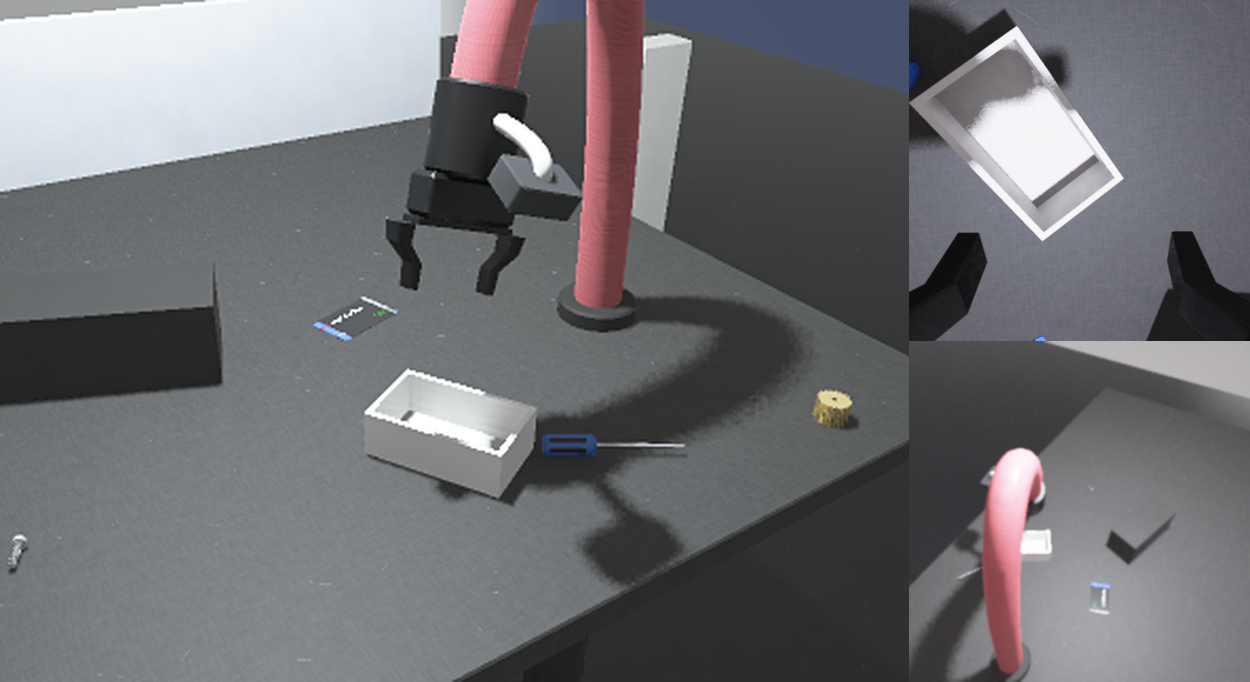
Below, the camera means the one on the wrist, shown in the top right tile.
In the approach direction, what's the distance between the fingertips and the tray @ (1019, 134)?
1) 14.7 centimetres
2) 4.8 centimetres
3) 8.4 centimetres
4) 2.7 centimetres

1

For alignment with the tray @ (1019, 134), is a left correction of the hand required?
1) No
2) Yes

2

